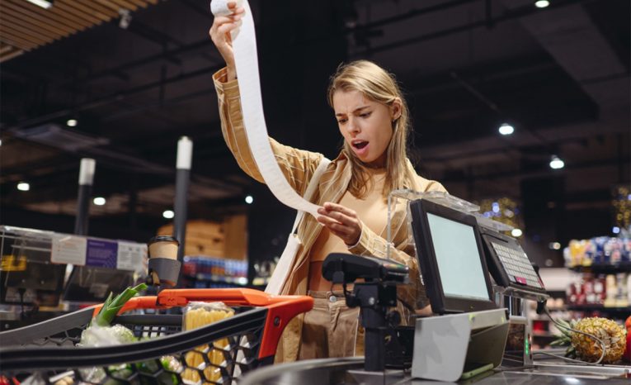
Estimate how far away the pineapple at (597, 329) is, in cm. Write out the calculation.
Endpoints: (553, 342), (625, 349)
Physical size ~ 20.8 cm
Size in pixels = sqrt((625 - 553)**2 + (349 - 342)**2) = 72 px
Focal length ~ 610 px
Depth = focal length * physical size / size in pixels = 610 * 20.8 / 72 = 176.2 cm
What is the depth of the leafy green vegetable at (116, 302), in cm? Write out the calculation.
Endpoints: (98, 326), (142, 283)
Physical size ~ 13.5 cm
Size in pixels = sqrt((142 - 98)**2 + (326 - 283)**2) = 62 px
Depth = focal length * physical size / size in pixels = 610 * 13.5 / 62 = 132.8 cm
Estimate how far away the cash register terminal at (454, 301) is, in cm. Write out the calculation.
Endpoints: (452, 209), (454, 381)
Physical size ~ 33.8 cm
Size in pixels = sqrt((454 - 452)**2 + (381 - 209)**2) = 172 px
Depth = focal length * physical size / size in pixels = 610 * 33.8 / 172 = 119.9 cm
